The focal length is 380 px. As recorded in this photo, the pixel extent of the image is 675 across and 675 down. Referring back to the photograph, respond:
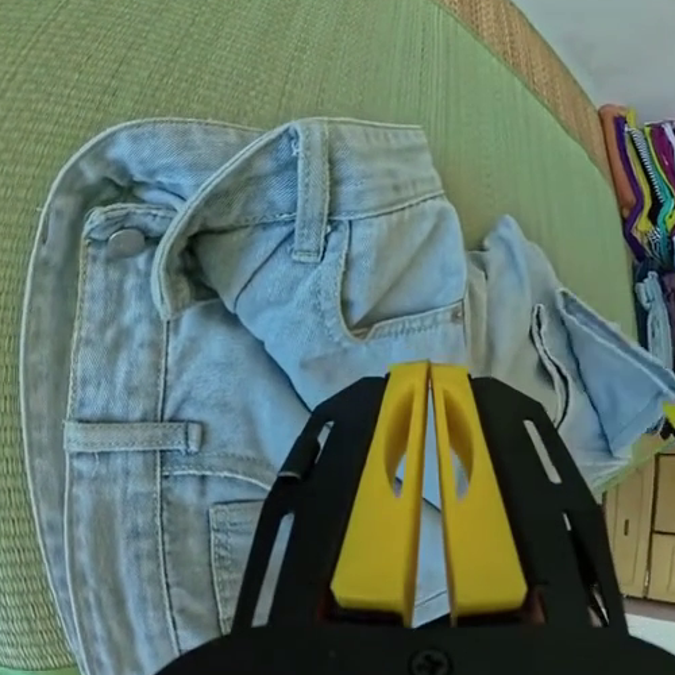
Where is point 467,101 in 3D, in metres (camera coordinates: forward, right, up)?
(0.408, 0.143, 0.296)

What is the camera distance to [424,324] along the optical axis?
0.813ft

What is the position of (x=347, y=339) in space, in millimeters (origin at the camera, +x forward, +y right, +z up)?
(208, 5, -1)

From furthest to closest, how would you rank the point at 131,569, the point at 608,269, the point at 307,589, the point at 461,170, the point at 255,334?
the point at 608,269, the point at 461,170, the point at 255,334, the point at 131,569, the point at 307,589

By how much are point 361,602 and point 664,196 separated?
1045mm

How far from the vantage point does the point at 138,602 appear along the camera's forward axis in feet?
0.488

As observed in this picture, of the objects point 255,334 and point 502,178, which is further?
point 502,178

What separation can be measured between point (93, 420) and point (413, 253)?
7.76 inches

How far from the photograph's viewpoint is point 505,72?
0.484 meters

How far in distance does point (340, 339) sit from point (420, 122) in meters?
0.272

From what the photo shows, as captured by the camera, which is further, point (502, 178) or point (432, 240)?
point (502, 178)

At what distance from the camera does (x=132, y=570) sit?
0.510 ft

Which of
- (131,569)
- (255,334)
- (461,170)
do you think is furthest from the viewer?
(461,170)

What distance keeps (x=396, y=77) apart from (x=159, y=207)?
11.23 inches

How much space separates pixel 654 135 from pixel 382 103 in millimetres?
853

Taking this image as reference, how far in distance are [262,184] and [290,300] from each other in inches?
2.30

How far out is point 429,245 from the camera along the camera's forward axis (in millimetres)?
239

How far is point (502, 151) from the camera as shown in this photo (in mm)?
434

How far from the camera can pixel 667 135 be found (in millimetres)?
638

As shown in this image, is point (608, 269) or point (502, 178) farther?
point (608, 269)

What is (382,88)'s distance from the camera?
1.071 ft

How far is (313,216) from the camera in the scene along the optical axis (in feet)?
0.573

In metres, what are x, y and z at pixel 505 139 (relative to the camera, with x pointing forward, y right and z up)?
(0.443, 0.209, 0.272)
